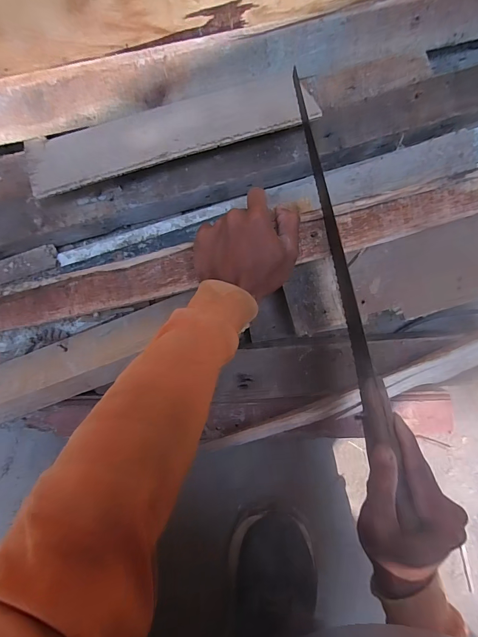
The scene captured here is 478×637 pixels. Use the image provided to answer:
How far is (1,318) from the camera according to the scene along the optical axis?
0.391m

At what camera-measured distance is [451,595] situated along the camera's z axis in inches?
18.44

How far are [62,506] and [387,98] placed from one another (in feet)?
1.694

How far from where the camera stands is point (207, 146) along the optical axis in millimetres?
378

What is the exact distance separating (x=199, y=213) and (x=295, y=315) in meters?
0.191

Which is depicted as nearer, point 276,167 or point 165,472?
point 165,472

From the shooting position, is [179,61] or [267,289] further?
[179,61]

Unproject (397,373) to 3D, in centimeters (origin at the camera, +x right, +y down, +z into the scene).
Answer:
(19.0, 6.5, 40.5)

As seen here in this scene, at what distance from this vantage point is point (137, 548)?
18.5cm

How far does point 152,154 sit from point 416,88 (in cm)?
33.2

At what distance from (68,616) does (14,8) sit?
520mm

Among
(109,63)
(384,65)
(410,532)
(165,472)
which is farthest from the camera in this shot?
(384,65)

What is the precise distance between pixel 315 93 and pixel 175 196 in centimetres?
22.7

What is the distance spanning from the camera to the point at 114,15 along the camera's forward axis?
37.9 cm

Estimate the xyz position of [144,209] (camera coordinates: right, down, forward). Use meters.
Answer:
(-0.117, -0.136, 0.418)

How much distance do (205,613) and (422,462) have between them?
30.8cm

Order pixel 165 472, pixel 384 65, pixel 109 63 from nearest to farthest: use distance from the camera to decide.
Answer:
pixel 165 472 → pixel 109 63 → pixel 384 65

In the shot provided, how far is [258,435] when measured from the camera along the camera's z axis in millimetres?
403

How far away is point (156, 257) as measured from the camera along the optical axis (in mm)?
376

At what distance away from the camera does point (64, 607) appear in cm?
14.3

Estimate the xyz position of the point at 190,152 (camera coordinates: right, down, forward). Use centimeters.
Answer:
(-5.4, -18.5, 37.6)

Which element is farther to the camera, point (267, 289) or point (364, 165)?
point (364, 165)

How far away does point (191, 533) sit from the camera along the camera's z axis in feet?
1.362
